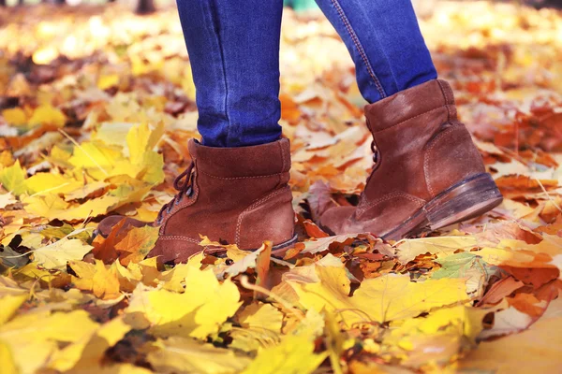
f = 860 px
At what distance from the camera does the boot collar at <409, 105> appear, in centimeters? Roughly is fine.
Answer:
120 cm
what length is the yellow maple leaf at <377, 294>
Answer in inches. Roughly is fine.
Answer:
8 in
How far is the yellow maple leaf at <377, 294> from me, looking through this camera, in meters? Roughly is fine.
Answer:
1.01 m
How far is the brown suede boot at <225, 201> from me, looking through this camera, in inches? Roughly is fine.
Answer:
46 in
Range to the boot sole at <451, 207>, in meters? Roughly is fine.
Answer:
1.20 m
